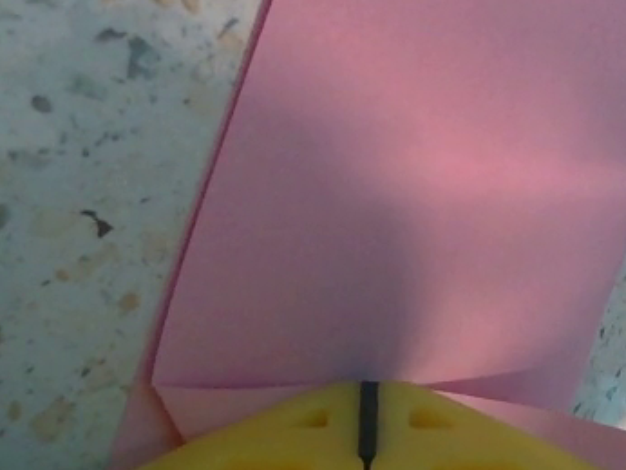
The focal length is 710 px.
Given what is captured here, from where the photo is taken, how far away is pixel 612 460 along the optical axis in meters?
0.140

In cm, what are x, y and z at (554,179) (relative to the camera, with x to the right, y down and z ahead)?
(3.8, -0.9, 11.0)

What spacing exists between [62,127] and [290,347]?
0.038m

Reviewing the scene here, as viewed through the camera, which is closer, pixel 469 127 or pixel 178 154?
pixel 178 154

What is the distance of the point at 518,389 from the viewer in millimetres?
123

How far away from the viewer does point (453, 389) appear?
0.361 ft

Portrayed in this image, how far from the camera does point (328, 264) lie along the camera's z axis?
0.276ft

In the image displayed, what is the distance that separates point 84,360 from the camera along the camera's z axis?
0.225 feet

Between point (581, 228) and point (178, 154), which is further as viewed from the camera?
point (581, 228)

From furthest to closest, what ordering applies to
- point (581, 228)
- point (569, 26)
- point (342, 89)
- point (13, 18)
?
1. point (581, 228)
2. point (569, 26)
3. point (342, 89)
4. point (13, 18)

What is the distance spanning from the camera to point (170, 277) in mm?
71

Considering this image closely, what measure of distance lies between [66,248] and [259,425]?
30 millimetres

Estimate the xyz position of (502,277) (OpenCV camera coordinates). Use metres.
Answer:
(0.029, 0.006, 0.109)

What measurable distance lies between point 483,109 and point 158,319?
5.1 centimetres

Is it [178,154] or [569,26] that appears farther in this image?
[569,26]

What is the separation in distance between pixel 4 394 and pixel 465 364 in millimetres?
68

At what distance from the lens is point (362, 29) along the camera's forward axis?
0.249 ft

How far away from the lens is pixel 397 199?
88 mm

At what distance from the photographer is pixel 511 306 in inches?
4.45

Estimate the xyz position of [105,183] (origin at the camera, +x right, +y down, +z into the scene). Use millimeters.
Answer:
(-18, -5, 64)

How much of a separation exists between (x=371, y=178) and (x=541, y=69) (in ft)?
0.114

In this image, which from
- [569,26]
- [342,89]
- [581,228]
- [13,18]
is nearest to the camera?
[13,18]

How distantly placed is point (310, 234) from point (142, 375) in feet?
0.076
